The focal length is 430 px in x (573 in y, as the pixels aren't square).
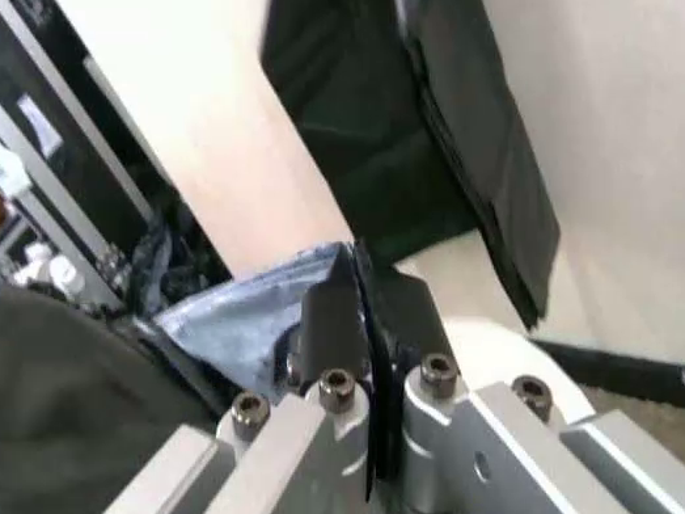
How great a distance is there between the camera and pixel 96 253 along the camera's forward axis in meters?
1.163

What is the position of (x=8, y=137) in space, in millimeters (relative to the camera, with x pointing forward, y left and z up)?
(976, 817, 220)

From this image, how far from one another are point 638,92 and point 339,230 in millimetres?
396

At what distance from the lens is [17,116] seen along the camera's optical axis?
3.235ft

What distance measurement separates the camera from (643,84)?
1.076ft

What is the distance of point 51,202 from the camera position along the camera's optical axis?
1064 mm

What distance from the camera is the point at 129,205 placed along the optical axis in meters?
1.220

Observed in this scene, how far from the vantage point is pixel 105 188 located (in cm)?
116.9

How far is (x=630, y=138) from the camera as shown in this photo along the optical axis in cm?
35.4

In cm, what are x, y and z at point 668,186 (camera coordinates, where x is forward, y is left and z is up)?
(36.0, -26.1, 4.2)

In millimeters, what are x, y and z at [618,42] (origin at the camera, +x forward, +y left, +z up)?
(321, -198, 116)

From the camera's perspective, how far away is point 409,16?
10.59 inches

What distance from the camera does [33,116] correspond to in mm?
1014
